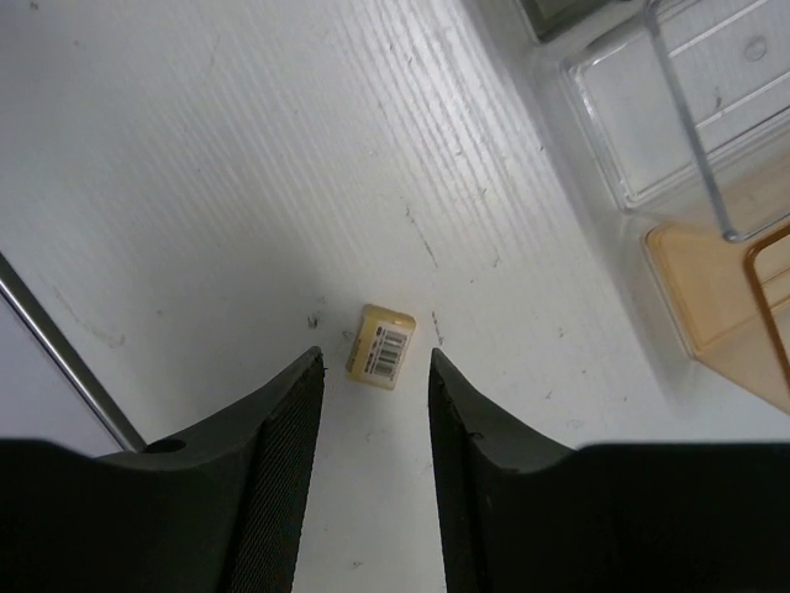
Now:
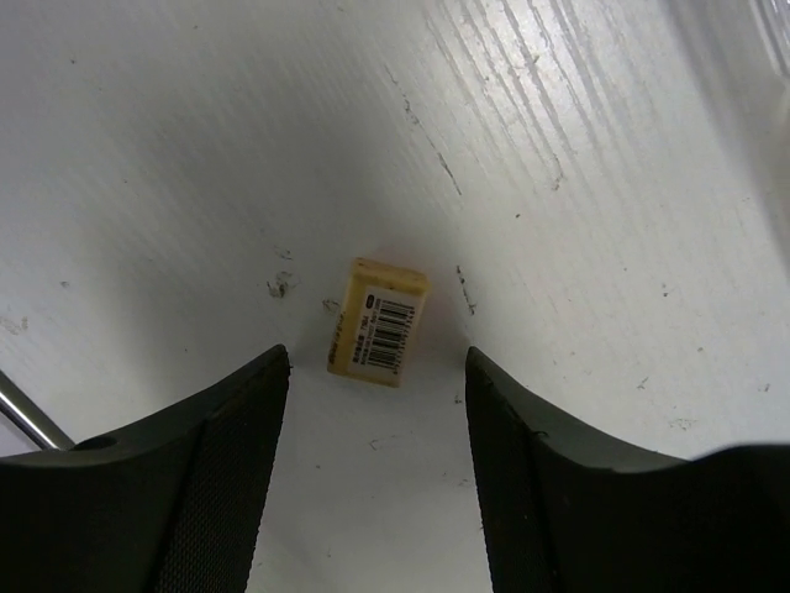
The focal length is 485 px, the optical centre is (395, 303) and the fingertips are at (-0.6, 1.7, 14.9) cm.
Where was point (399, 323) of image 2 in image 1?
[396, 346]
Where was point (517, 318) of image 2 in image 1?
[470, 347]
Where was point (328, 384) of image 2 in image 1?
[345, 388]
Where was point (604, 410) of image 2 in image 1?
[525, 413]
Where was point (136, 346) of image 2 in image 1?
[204, 360]
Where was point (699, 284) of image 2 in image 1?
[581, 329]
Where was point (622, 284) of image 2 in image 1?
[535, 327]
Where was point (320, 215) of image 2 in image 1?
[346, 275]
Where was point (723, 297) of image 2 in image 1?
[595, 338]
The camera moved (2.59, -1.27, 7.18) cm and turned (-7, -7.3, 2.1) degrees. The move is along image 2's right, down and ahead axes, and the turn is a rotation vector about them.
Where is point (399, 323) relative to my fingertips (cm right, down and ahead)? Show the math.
In image 1: (396, 346)
Lens distortion: small
Corrected for the turn = (396, 346) rotated by (7, 7.3, -2.1) degrees = (459, 285)
Parallax in x = 459 - 399 = 60 px
Pixels from centre = 459 - 395 = 64 px
Depth = (focal length * move right - pixels from centre * move ahead) / parallax = (485 * 2.59 - 64 * 7.18) / 60 = (1256.15 - 459.52) / 60 = 796.63 / 60 = 13.3 cm
Right of the camera = (x - centre x) * depth / focal length = (399 - 395) * 13.3 / 485 = 0.1 cm
Down from the camera = (y - centre y) * depth / focal length = (323 - 303) * 13.3 / 485 = 0.5 cm
From the fingertips = (right, down, depth) - fingertips = (0.1, 0.5, 13.3) - (-0.6, 1.7, 14.9) = (0.7, -1.2, -1.6) cm
Between the fingers? no
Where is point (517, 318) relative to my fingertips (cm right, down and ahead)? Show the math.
In image 1: (470, 347)
Lens distortion: small
Corrected for the turn = (470, 347) rotated by (7, 7.3, -2.1) degrees = (535, 284)
Parallax in y = 284 - 318 = -34 px
Pixels from centre = 284 - 303 = -19 px
Depth = (focal length * move down - pixels from centre * move ahead) / parallax = (485 * (-1.27) - (-19) * 7.18) / (-34) = (-615.95 - (-136.42)) / (-34) = -479.53 / (-34) = 14.1 cm
Right of the camera = (x - centre x) * depth / focal length = (517 - 395) * 14.1 / 485 = 3.5 cm
Down from the camera = (y - centre y) * depth / focal length = (318 - 303) * 14.1 / 485 = 0.4 cm
From the fingertips = (right, down, depth) - fingertips = (3.5, 0.4, 14.1) - (-0.6, 1.7, 14.9) = (4.1, -1.3, -0.8) cm
Between the fingers? maybe
